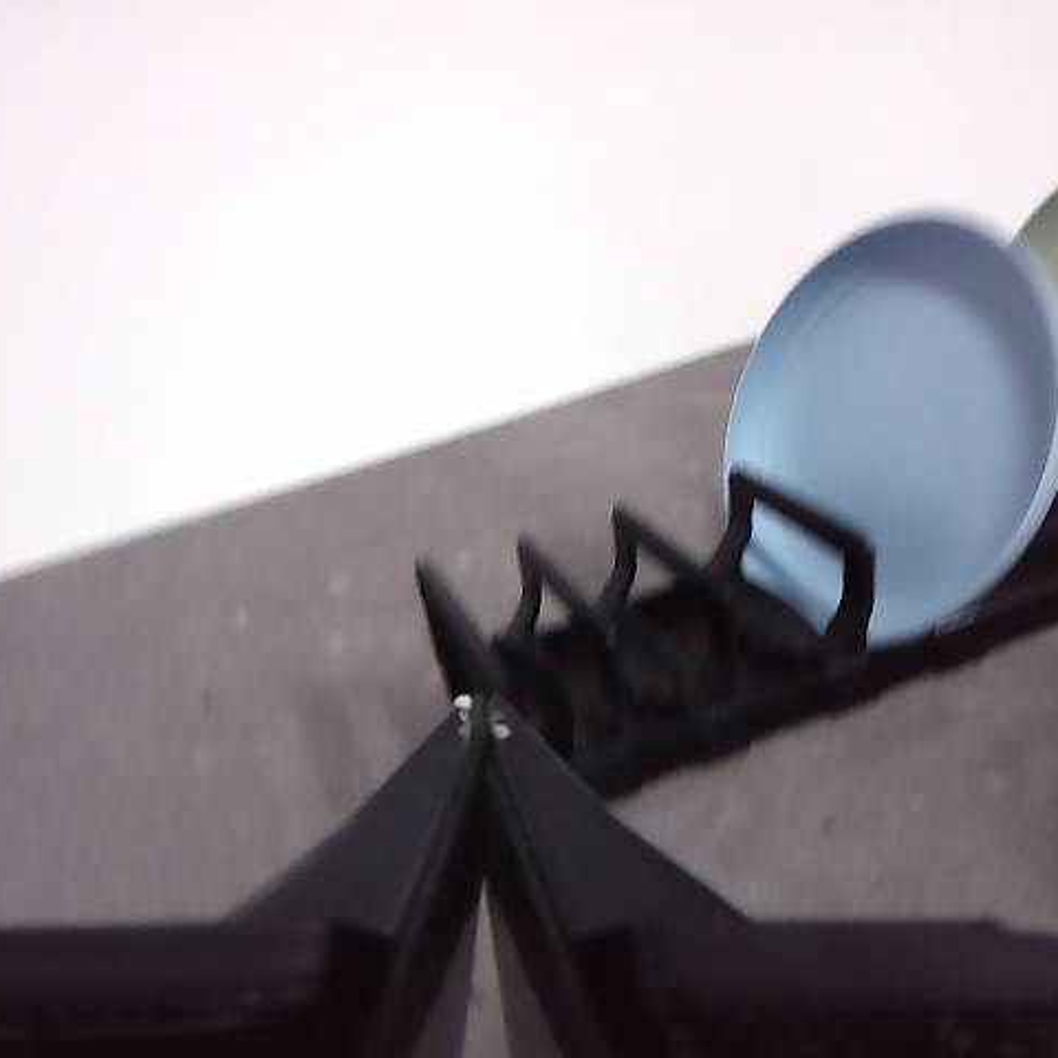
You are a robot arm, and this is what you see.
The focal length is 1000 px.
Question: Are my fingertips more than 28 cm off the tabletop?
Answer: no

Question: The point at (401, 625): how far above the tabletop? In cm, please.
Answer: It's 0.0 cm up.

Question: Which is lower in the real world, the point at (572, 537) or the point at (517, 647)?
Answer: It's the point at (572, 537).

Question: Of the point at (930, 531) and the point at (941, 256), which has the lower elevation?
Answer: It's the point at (930, 531).

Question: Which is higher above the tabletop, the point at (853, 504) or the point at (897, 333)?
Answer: The point at (897, 333) is higher.

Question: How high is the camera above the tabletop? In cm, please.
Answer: It's 29.4 cm up.

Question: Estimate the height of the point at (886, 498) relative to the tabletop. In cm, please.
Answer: It's 6.3 cm up.

